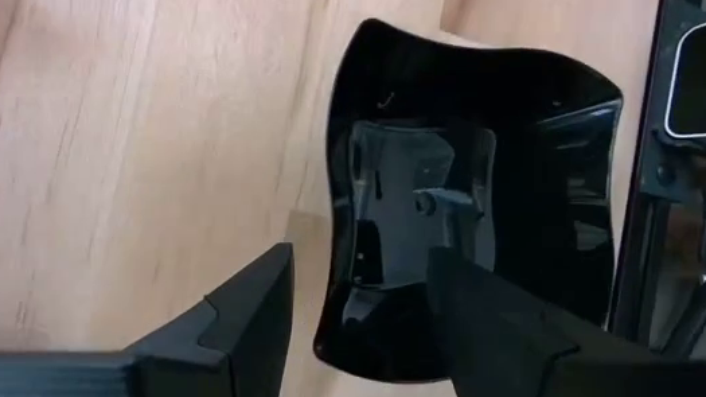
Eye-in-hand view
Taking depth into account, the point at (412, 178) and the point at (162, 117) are 7 cm apart.
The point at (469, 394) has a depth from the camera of 9 cm.
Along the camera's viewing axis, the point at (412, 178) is 13 cm out.
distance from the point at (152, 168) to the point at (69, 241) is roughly 3 cm
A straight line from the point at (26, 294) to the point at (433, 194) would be 12 cm long.
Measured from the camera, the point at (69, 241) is 12 cm away.
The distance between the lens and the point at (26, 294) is 11 cm.
